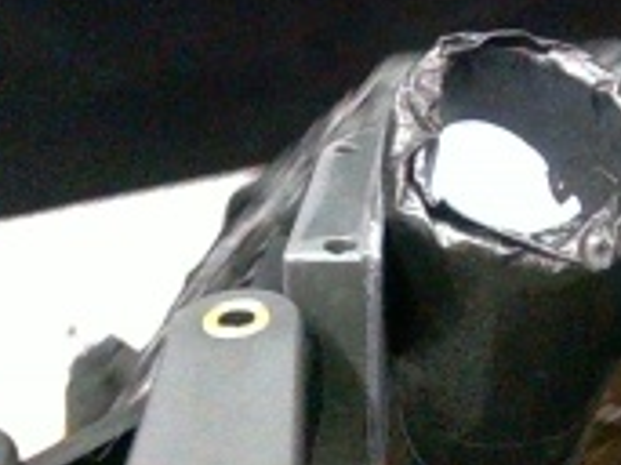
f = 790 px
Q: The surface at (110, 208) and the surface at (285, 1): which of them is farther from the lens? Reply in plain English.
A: The surface at (110, 208) is further away.
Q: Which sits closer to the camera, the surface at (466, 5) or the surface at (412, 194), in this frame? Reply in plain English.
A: The surface at (412, 194).
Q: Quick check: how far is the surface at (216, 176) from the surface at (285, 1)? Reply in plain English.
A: roughly 34 centimeters
